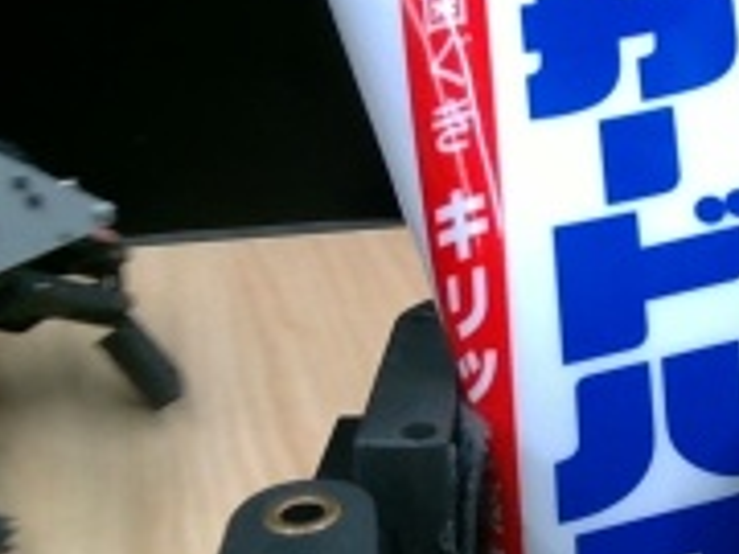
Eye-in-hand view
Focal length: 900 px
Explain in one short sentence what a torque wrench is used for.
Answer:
It tightens bolts or nuts to a set torque.
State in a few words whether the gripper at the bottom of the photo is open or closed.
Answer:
Partly open, against the tube
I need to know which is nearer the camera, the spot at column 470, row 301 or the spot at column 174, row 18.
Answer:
the spot at column 470, row 301
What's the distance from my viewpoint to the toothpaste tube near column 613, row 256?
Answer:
approx. 7.7 centimetres
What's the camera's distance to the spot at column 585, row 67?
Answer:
approx. 7.4 centimetres
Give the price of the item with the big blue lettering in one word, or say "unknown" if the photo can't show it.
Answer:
Unknown
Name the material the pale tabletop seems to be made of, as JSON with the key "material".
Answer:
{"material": "wood"}
